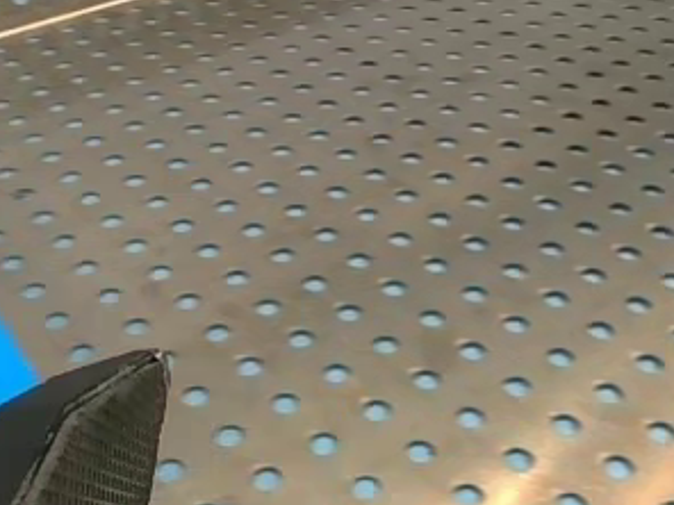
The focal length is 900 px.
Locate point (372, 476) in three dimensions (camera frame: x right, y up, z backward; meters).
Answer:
(0.008, -0.050, -0.201)

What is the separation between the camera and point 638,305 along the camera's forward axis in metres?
0.246

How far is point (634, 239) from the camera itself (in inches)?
10.40

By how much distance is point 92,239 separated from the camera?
0.882 feet

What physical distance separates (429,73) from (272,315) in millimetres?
143

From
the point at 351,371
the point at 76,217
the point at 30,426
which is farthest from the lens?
the point at 76,217

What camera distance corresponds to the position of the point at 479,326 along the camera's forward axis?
0.237m

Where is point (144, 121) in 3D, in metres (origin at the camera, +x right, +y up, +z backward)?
(-0.067, 0.046, -0.319)

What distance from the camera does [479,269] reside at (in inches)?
10.03

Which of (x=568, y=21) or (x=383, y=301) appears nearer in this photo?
(x=383, y=301)

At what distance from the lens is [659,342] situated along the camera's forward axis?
23.2cm

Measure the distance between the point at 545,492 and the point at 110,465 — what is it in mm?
134

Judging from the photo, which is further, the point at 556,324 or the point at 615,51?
the point at 615,51

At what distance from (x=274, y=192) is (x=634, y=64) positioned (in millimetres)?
162

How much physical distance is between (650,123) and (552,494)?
0.167 m

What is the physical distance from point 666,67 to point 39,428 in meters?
0.325

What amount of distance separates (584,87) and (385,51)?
3.14 inches

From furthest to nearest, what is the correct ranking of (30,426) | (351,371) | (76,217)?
(76,217)
(351,371)
(30,426)

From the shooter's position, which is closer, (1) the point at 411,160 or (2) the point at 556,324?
(2) the point at 556,324

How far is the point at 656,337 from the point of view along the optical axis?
0.233m

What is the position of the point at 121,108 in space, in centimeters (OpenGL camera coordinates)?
(-7.8, 5.3, -32.8)

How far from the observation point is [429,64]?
0.350 metres

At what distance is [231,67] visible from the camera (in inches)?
13.78
